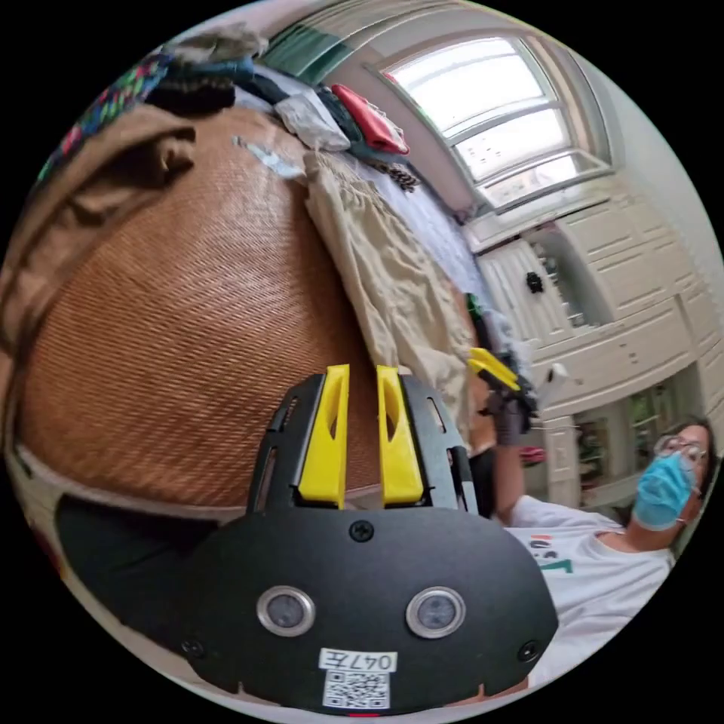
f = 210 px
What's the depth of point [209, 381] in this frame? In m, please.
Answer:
0.136 m.
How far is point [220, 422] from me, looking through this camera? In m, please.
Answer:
0.138 m.
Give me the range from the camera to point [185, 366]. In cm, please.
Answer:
12.3 cm.
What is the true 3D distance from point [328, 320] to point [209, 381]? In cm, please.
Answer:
15.2 cm.
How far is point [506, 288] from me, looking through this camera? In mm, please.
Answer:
1674 mm.
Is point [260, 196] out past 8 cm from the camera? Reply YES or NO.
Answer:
YES.
